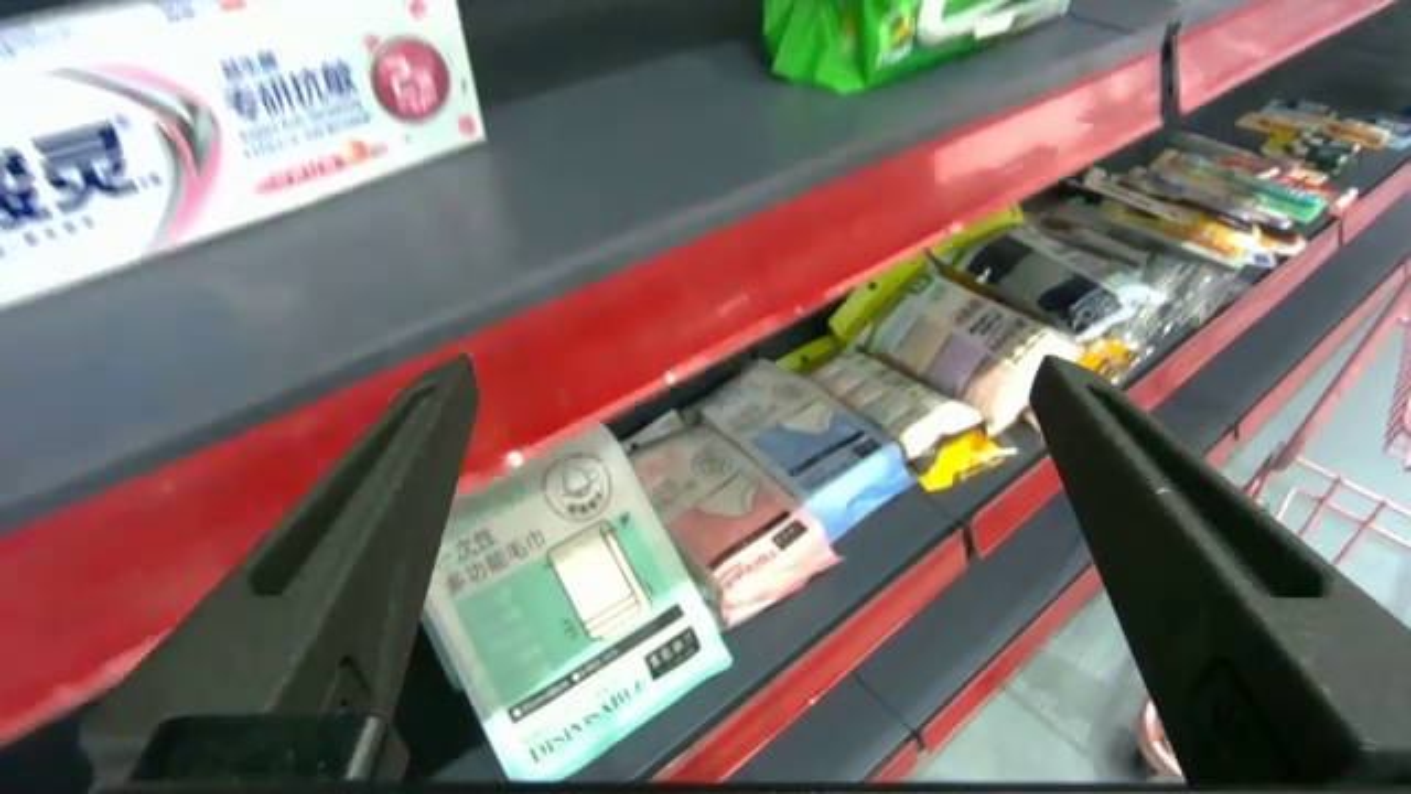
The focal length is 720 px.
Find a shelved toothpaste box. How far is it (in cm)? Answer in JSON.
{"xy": [834, 462], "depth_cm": 66.0}
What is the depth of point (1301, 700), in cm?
7.0
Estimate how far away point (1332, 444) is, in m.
1.47
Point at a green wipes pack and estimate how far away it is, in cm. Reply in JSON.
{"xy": [569, 620], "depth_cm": 51.8}
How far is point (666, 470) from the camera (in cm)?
66.1
